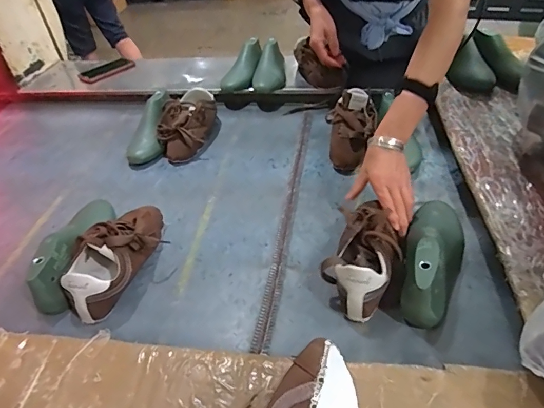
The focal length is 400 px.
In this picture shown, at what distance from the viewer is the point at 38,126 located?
1108 millimetres

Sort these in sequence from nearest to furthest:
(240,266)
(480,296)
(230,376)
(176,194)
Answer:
1. (230,376)
2. (480,296)
3. (240,266)
4. (176,194)

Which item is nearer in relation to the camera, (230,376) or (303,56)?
(230,376)

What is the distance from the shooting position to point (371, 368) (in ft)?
1.504

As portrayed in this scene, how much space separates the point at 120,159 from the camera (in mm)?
957

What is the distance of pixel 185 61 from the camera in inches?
52.91

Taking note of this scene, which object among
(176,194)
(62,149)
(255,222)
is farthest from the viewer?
(62,149)

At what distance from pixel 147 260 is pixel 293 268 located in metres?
0.255

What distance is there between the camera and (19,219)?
0.831m

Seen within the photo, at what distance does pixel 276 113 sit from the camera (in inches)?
42.11

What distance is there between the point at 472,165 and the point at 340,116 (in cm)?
28.5

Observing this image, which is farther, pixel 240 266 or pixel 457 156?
pixel 457 156

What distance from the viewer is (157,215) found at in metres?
0.750

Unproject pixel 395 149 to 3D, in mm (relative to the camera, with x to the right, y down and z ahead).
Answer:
(209, -92, 677)

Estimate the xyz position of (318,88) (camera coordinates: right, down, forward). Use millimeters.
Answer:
(124, -308, 1071)

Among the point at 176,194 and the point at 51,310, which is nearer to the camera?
the point at 51,310

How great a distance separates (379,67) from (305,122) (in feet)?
1.133

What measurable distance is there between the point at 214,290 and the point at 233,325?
0.073 metres

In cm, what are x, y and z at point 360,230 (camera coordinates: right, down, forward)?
(13.0, 3.9, 59.3)

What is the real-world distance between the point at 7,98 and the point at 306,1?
0.957 metres

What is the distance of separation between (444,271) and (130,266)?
18.13 inches

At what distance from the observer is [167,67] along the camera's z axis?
1.320 meters

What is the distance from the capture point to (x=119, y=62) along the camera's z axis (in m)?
1.345
